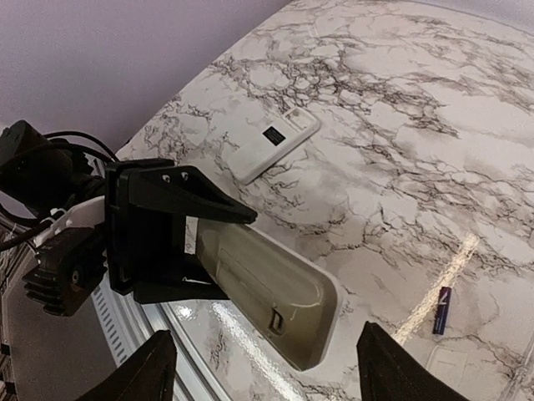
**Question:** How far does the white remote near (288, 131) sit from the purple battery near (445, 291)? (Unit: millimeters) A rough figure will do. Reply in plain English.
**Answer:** Close to 268 millimetres.

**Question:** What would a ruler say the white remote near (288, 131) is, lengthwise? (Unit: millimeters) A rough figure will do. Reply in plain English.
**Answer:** Best guess, 132 millimetres.

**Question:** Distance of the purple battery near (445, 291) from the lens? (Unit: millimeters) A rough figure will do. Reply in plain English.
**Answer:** Looks like 209 millimetres.

